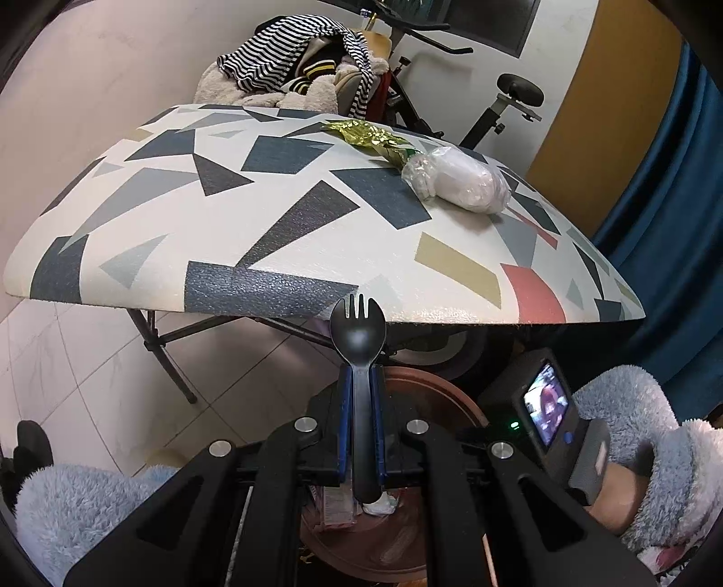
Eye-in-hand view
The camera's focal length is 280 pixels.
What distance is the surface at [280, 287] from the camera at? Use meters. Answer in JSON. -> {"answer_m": 0.174}
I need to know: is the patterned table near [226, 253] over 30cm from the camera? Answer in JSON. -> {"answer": false}
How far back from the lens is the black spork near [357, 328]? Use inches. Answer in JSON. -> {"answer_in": 5.3}
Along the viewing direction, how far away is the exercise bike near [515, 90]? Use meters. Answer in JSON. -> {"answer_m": 0.683}
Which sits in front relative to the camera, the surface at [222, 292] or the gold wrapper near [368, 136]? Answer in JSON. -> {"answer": "surface at [222, 292]"}
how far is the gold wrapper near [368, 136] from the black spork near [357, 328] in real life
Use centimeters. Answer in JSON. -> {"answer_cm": 37.9}
